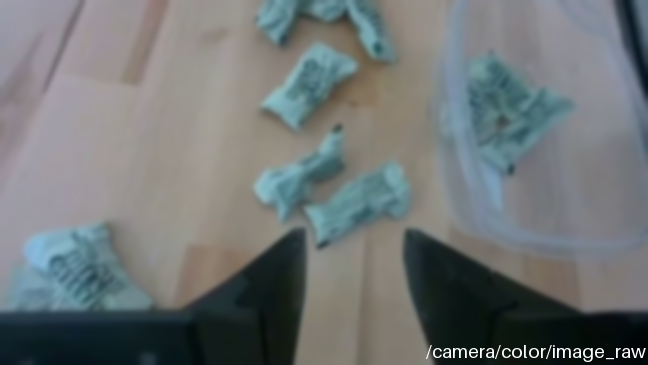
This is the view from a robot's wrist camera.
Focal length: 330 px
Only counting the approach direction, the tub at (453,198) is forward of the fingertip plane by 2.9 inches.
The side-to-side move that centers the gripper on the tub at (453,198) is 2.4 inches right.
